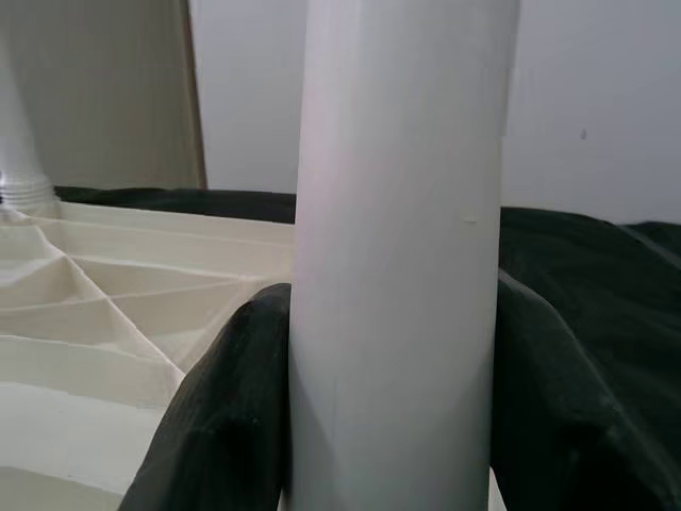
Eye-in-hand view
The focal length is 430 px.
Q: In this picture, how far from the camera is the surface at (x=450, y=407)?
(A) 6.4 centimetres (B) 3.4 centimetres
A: A
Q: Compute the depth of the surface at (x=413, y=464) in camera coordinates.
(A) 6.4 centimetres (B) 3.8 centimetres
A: A
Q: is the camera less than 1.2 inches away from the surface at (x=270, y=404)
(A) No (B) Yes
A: A
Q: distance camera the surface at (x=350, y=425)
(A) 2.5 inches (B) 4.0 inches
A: A
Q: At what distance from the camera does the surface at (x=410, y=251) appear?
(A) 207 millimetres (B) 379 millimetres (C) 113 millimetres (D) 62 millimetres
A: D
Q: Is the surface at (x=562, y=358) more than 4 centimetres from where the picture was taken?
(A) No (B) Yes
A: B
